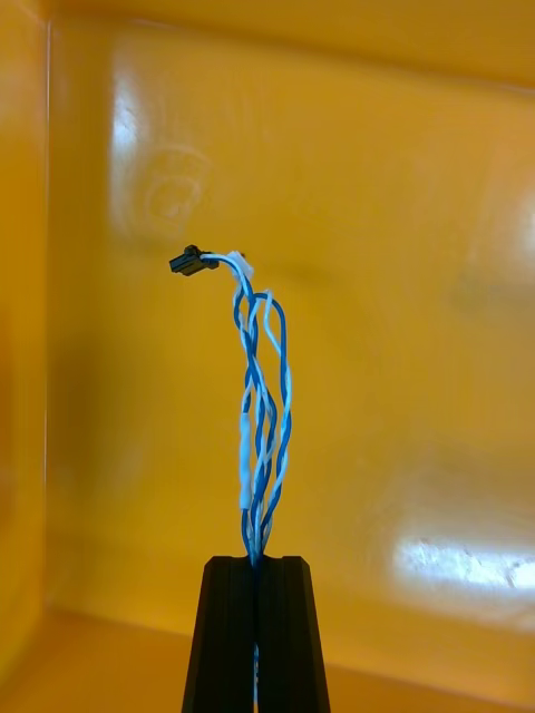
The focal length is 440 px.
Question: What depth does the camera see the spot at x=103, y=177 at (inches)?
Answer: About 6.3 inches.

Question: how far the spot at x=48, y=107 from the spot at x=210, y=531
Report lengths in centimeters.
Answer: About 18.6 centimeters.

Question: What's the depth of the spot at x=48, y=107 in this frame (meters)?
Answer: About 0.154 meters.

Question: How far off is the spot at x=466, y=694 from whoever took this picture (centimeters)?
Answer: About 22.5 centimeters.

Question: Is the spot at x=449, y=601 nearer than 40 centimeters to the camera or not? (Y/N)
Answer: Y.

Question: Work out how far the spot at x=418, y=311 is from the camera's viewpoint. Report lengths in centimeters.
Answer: About 16.4 centimeters.

